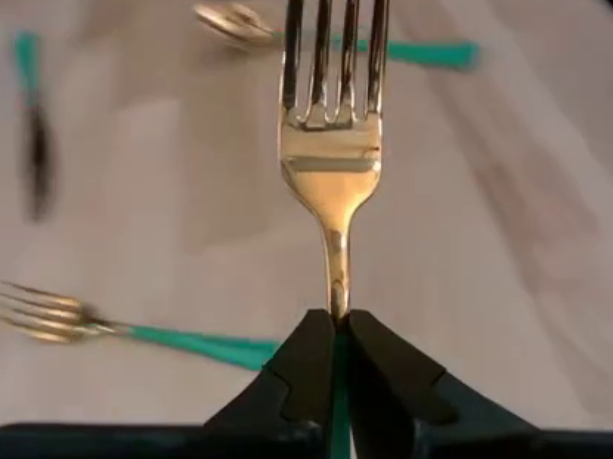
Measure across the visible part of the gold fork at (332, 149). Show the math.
Actual size ~ 2.3 cm
Edge pixels: (279, 146), (381, 152)
Apparent size = sqrt((381 - 279)**2 + (152 - 146)**2) = 102 px
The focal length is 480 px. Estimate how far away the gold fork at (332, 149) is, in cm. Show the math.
Depth = focal length * actual size / apparent size = 480 * 2.3 / 102 = 10.8 cm
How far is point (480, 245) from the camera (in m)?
0.191
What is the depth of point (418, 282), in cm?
19.0
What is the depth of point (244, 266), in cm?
21.8
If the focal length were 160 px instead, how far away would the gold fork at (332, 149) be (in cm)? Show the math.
Depth = focal length * actual size / apparent size = 160 * 2.3 / 102 = 3.6 cm
